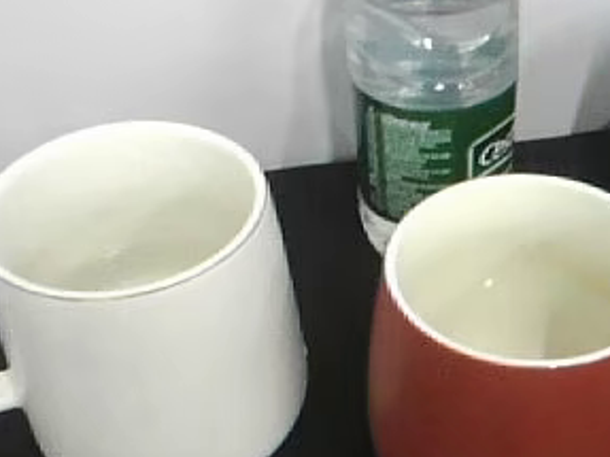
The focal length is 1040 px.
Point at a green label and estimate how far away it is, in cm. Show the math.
Position in the image: (415, 154)
Endpoints: (361, 156), (511, 150)
Size in the image = sqrt((511 - 361)^2 + (156 - 150)^2) = 150 px
Real size: about 5.2 cm
Depth = focal length * real size / size in the image = 1040 * 5.2 / 150 = 36.1 cm
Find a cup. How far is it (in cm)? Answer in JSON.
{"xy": [128, 266], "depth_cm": 32.4}
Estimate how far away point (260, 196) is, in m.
0.292
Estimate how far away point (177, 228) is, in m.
0.318
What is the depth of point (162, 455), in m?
0.302
